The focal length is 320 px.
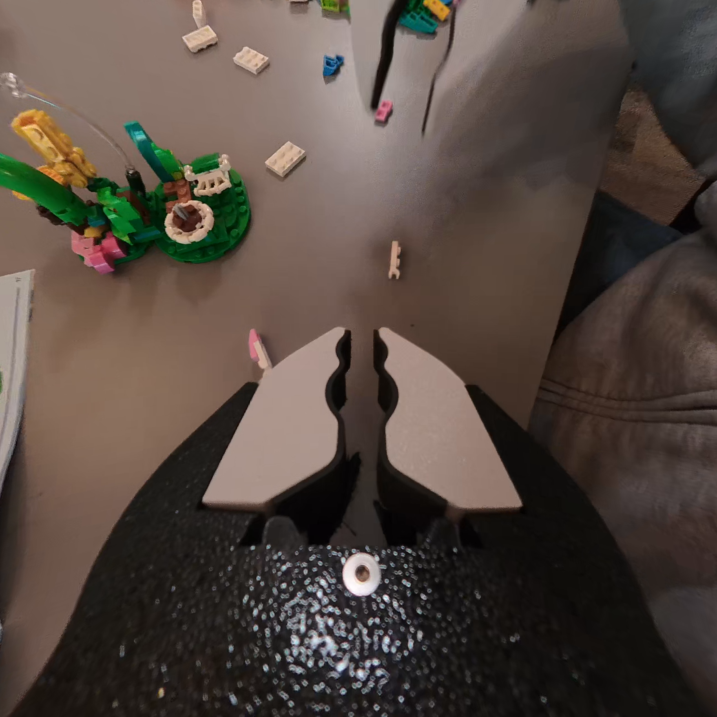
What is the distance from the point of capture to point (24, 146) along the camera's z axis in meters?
0.234

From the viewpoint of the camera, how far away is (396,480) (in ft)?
0.227

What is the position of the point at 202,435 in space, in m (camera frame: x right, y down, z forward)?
(-0.038, 0.019, 0.078)

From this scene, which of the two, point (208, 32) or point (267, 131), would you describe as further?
point (208, 32)

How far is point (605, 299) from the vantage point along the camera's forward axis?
0.239 metres

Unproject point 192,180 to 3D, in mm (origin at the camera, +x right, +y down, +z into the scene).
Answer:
(-104, -112, 196)

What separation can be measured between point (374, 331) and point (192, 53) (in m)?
0.306

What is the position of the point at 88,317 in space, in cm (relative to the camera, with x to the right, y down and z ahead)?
(-16.3, -2.5, 19.1)

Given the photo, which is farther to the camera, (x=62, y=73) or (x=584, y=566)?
(x=62, y=73)

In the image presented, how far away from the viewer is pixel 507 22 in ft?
0.396

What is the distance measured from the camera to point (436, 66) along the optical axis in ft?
0.777

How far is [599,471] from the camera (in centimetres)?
17.6

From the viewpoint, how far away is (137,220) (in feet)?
0.590

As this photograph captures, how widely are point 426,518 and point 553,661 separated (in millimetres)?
29

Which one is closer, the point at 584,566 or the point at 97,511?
the point at 584,566

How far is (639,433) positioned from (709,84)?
0.216 metres

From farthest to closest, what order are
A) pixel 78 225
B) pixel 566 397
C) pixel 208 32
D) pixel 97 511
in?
pixel 208 32, pixel 566 397, pixel 78 225, pixel 97 511

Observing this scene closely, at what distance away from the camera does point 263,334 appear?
18.3 centimetres

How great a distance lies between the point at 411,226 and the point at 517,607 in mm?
194

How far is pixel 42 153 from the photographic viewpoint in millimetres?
163

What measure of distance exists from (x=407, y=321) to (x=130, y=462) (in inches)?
6.51

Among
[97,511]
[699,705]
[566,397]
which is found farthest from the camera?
[566,397]

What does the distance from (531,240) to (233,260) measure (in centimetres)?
18.4
